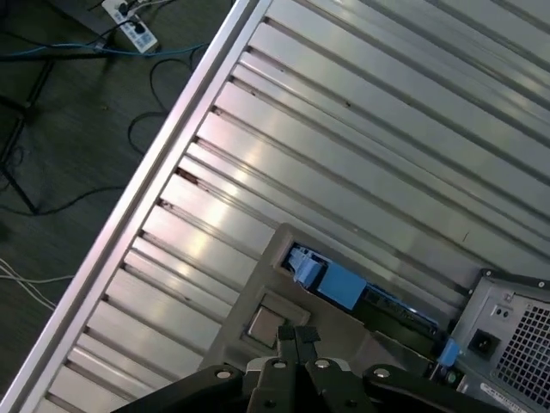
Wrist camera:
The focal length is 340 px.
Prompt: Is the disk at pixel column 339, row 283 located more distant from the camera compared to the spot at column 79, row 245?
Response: no

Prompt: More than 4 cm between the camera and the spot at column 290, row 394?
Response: yes

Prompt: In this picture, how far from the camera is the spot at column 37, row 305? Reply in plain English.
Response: The camera is separated from the spot at column 37, row 305 by 117.7 cm.

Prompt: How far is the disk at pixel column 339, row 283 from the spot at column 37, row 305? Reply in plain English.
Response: A straight line from the disk at pixel column 339, row 283 to the spot at column 37, row 305 would be 132.2 cm long.

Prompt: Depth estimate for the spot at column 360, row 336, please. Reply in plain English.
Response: Seen from the camera, the spot at column 360, row 336 lies at a depth of 36.9 cm.

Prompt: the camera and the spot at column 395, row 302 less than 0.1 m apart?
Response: no

